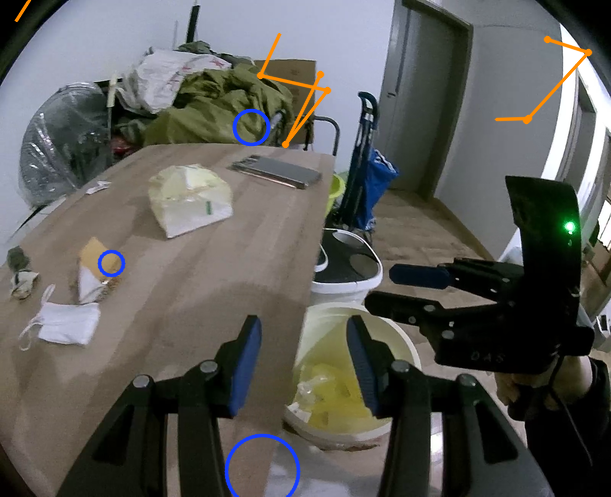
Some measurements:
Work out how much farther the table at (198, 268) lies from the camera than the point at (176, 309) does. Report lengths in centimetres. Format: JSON {"result_cm": 3.9}
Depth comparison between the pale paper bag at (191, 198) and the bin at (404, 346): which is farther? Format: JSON {"result": "bin"}
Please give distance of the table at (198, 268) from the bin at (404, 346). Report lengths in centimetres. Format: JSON {"result_cm": 31.9}
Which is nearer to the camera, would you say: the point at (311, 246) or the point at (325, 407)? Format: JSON {"result": "point at (311, 246)"}
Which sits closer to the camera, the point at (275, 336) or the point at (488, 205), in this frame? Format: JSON {"result": "point at (275, 336)"}
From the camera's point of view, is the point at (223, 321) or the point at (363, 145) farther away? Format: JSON {"result": "point at (363, 145)"}
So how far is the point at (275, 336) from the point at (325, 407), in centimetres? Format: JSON {"result_cm": 27.9}
